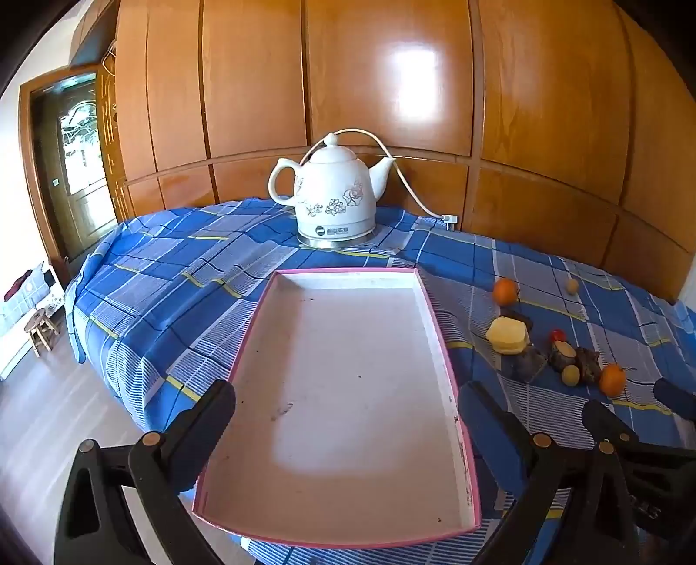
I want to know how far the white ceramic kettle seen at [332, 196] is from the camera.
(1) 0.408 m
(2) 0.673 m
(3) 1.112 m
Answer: (1) 0.408 m
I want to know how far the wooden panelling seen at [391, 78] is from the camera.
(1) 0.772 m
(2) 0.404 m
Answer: (2) 0.404 m
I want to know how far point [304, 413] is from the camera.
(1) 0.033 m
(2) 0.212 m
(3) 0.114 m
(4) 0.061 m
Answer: (2) 0.212 m
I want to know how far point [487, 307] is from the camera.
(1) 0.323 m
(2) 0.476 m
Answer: (1) 0.323 m
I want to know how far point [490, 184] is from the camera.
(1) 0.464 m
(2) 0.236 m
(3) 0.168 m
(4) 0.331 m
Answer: (1) 0.464 m
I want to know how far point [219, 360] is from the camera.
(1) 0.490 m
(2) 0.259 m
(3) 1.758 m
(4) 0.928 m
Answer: (2) 0.259 m
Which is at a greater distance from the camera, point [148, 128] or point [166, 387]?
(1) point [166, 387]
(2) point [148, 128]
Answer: (2) point [148, 128]
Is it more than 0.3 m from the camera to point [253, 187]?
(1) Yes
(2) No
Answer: (1) Yes
